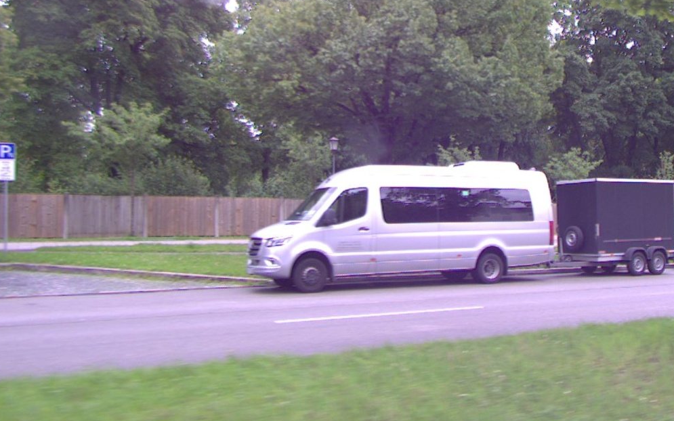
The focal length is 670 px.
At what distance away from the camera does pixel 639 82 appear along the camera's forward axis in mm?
44126

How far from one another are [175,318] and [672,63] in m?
43.9

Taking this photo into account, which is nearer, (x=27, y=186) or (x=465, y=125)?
(x=465, y=125)

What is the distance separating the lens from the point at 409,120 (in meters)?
24.7

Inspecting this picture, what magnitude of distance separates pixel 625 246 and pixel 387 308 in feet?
32.2

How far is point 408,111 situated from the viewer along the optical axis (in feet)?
73.7

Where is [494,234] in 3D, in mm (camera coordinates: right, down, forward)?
(3686, 542, 15271)

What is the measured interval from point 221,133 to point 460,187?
81.8ft

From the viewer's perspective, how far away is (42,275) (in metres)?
15.9

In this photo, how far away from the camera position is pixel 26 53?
33366 millimetres

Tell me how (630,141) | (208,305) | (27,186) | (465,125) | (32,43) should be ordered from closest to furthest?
1. (208,305)
2. (465,125)
3. (27,186)
4. (32,43)
5. (630,141)

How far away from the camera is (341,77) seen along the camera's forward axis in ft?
74.1

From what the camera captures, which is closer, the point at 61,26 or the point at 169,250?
the point at 169,250

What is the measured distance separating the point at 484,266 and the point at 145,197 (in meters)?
20.2

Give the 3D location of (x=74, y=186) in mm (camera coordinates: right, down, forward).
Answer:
(-12809, -1165, 36013)

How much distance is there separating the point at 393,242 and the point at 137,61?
27.9m

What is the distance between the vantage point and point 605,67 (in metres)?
44.8

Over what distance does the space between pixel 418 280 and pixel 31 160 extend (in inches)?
1059

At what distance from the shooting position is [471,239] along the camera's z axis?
49.3ft

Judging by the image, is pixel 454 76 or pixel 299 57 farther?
pixel 299 57

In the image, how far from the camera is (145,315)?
987cm

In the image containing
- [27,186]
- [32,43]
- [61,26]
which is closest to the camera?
[27,186]

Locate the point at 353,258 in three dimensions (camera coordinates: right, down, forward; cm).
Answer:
(40, 97, 1412)
